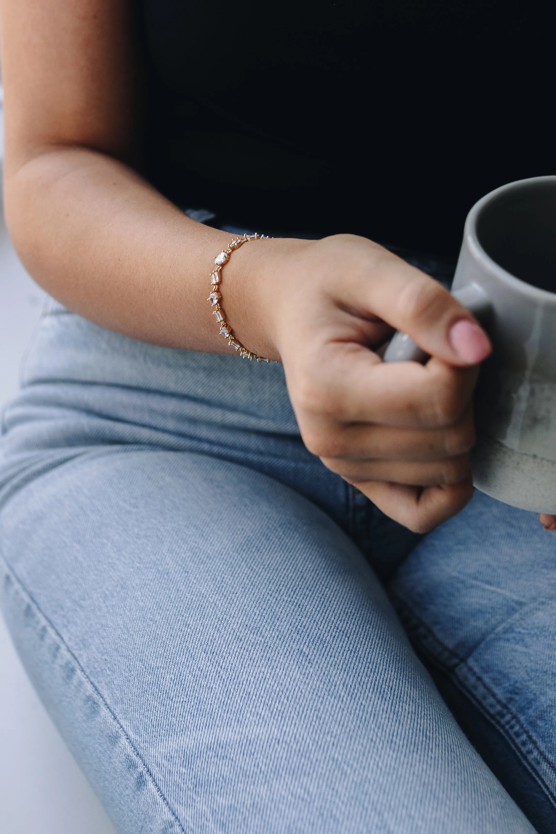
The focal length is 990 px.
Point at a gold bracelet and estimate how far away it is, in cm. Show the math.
Position in the image: (218, 297)
Edge pixels: (228, 245), (240, 355)
Apparent span = sqrt((240 - 228)^2 + (355 - 245)^2) = 111 px
Actual span: about 5.3 cm
Depth = focal length * actual span / apparent span = 990 * 5.3 / 111 = 47.3 cm
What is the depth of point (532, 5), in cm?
48.7
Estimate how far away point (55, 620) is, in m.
0.51
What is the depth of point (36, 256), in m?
0.57
